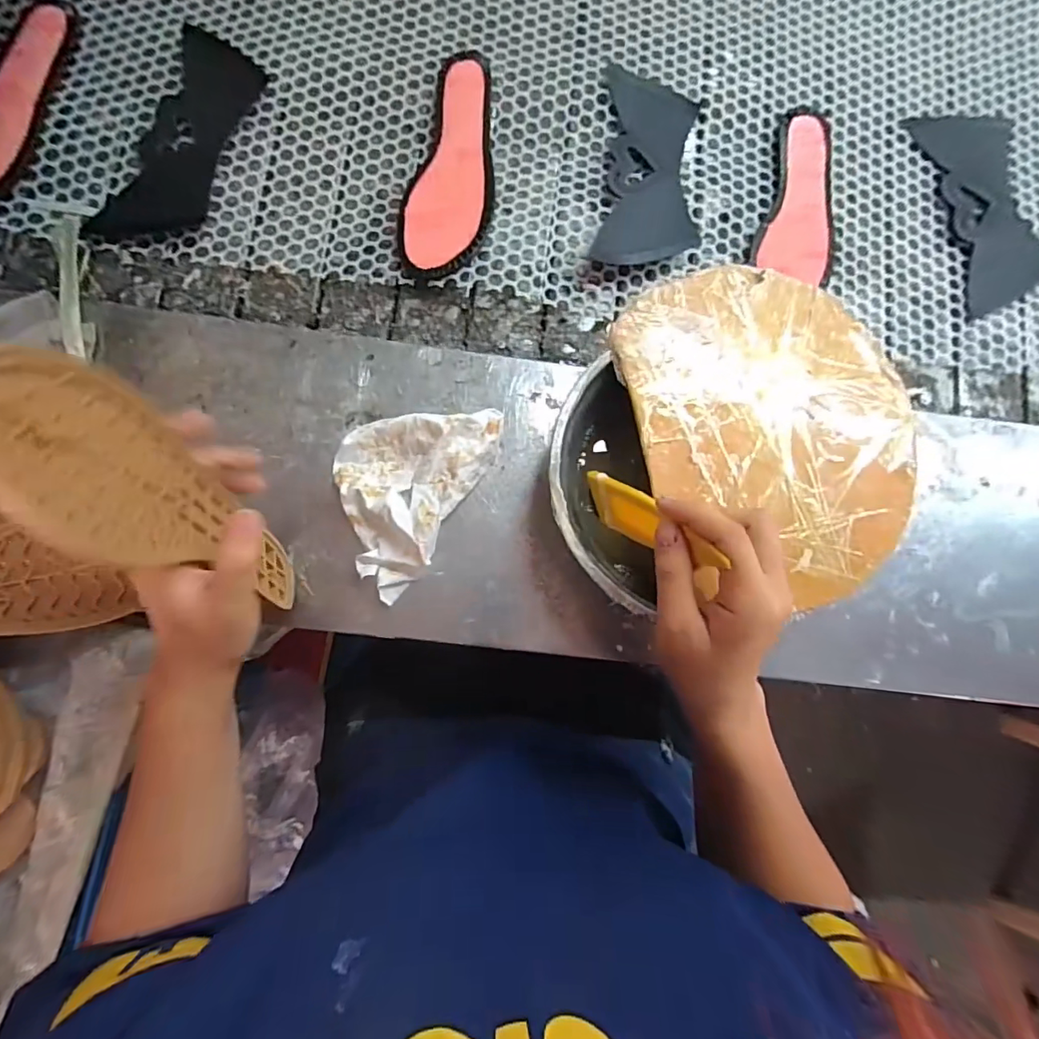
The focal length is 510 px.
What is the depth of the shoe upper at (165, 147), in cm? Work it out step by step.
Edges: (216, 34), (112, 243)
Real size ≈ 21.0 cm
Size in pixels = sqrt((216 - 112)^2 + (243 - 34)^2) = 233 px
Distance from the camera = focal length * real size / size in pixels = 510 * 21.0 / 233 = 46.0 cm
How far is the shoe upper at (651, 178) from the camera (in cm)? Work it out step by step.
Edges: (656, 80), (639, 266)
Real size ≈ 17.5 cm
Size in pixels = sqrt((656 - 639)^2 + (266 - 80)^2) = 187 px
Distance from the camera = focal length * real size / size in pixels = 510 * 17.5 / 187 = 47.7 cm
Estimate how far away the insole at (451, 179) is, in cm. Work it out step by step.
Edges: (482, 59), (418, 278)
Real size ≈ 20.6 cm
Size in pixels = sqrt((482 - 418)^2 + (278 - 59)^2) = 228 px
Distance from the camera = focal length * real size / size in pixels = 510 * 20.6 / 228 = 46.1 cm
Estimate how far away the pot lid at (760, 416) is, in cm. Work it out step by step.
Edges: (795, 280), (797, 610)
Real size ≈ 23.0 cm
Size in pixels = sqrt((797 - 795)^2 + (610 - 280)^2) = 330 px
Distance from the camera = focal length * real size / size in pixels = 510 * 23.0 / 330 = 35.5 cm
